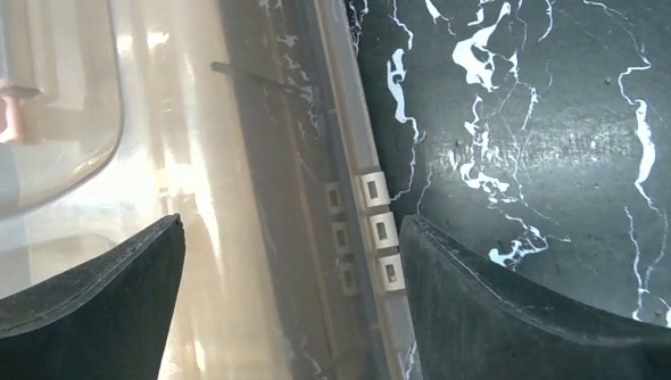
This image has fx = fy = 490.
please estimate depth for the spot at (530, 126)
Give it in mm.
320 millimeters.
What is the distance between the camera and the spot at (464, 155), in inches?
13.1 inches.
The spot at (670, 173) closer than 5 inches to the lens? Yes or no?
No.
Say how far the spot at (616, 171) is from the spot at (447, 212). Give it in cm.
10.1 centimeters.
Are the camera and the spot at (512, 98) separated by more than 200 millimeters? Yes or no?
Yes.
